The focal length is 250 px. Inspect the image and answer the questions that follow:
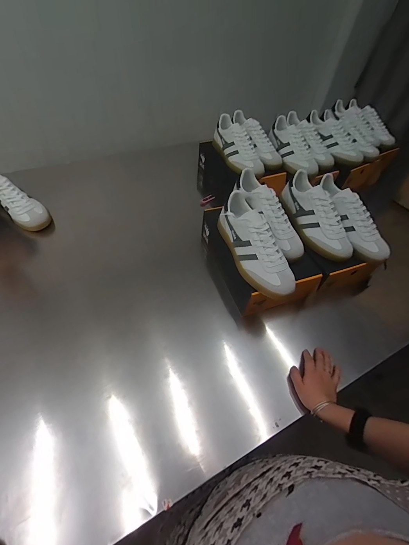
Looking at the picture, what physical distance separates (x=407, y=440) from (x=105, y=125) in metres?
1.65

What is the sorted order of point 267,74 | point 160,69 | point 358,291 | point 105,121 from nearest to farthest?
point 267,74, point 358,291, point 160,69, point 105,121

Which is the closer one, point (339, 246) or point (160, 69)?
point (339, 246)

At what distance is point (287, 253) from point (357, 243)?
0.22 meters

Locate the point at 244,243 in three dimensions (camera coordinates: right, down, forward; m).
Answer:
(0.094, -0.068, 0.588)

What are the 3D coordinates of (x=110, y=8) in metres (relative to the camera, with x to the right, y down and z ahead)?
(-0.406, -1.140, 1.088)

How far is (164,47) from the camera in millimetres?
1117

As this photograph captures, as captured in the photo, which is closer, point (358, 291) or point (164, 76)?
point (358, 291)

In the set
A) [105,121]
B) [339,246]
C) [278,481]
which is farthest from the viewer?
[105,121]

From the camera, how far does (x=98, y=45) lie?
117.5 centimetres

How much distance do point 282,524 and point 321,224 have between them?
2.053ft

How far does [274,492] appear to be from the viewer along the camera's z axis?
0.742 ft

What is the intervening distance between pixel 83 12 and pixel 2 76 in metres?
0.47

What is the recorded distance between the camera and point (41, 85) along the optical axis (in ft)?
4.00

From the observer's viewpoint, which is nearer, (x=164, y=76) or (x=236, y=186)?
(x=236, y=186)

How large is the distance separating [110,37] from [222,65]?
57.8cm

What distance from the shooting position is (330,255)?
0.66 m

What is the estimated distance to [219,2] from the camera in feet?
2.98

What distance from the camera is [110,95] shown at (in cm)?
128.3

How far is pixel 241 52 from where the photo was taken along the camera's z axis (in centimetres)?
93.2

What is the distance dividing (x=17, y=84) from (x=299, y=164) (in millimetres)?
1356

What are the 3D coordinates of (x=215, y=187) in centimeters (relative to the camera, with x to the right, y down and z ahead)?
(4.7, -36.1, 106.4)

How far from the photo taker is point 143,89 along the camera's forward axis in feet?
4.07
